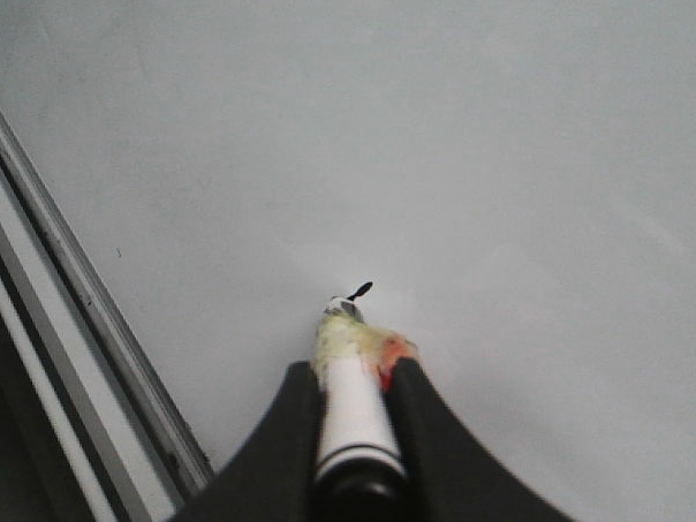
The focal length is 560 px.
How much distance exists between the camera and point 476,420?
0.17 meters

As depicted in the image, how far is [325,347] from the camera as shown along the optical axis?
13.9 centimetres

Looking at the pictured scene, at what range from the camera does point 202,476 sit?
24.0 centimetres

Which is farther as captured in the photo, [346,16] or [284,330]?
[284,330]

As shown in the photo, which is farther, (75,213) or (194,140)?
(75,213)

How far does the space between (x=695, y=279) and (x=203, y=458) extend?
7.71 inches

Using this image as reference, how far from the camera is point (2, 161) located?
13.25 inches

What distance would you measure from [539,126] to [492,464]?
0.11m

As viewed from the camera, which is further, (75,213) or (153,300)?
(75,213)

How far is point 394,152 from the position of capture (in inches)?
7.08

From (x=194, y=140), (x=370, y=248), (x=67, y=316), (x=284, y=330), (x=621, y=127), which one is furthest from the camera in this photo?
(x=67, y=316)

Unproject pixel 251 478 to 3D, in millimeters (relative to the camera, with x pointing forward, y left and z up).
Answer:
(74, 12, -28)

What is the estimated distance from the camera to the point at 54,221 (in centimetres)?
30.5

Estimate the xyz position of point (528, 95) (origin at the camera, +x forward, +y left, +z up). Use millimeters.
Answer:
(156, -50, 46)

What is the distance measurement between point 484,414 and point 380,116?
9.8cm

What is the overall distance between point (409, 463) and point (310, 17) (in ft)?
0.54

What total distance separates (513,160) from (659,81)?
3.9cm

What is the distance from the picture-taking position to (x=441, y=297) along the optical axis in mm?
172

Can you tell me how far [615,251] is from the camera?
143mm

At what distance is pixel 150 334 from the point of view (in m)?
0.26

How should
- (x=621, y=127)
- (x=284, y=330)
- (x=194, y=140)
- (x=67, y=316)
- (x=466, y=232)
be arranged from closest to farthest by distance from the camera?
(x=621, y=127) → (x=466, y=232) → (x=284, y=330) → (x=194, y=140) → (x=67, y=316)

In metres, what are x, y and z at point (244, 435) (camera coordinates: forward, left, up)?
(0.228, 0.041, -0.069)
